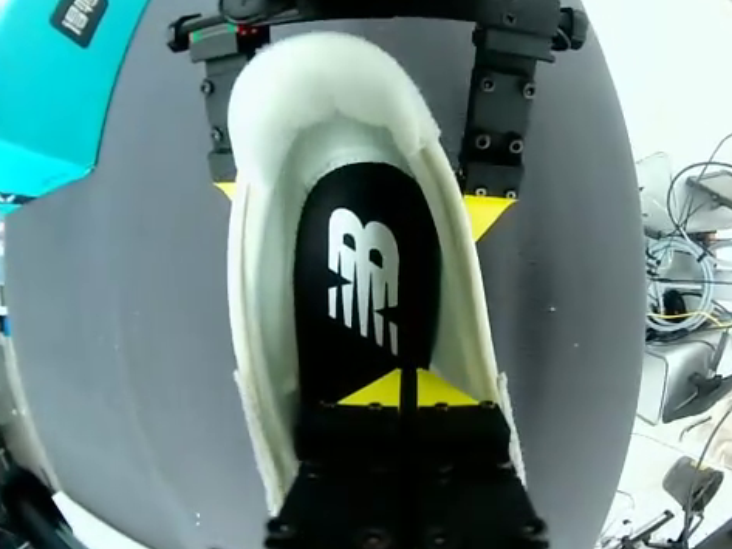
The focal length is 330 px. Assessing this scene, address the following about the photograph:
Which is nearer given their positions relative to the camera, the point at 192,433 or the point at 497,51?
the point at 497,51

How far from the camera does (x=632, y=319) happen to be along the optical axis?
0.520ft

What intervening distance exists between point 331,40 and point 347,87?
12 millimetres

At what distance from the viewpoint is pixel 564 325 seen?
164mm

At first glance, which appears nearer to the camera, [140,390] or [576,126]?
[576,126]

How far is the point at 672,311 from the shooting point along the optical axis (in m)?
0.647

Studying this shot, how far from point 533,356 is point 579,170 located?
4.57 inches

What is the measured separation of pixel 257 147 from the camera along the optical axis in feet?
0.250

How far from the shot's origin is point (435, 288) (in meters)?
0.128

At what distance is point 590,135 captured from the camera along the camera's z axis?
0.157m

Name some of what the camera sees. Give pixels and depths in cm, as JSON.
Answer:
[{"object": "black insole", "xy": [367, 271], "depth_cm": 13.0}]

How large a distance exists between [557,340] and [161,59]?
1.165ft

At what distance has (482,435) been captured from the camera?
0.068 m

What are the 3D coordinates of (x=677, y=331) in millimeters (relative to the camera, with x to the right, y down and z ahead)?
(888, 189, 610)

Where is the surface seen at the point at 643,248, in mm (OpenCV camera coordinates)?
(180, -15, 157)

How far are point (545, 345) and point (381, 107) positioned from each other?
0.162 m

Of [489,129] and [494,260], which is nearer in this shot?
[489,129]

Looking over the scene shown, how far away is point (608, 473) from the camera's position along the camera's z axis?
6.40 inches
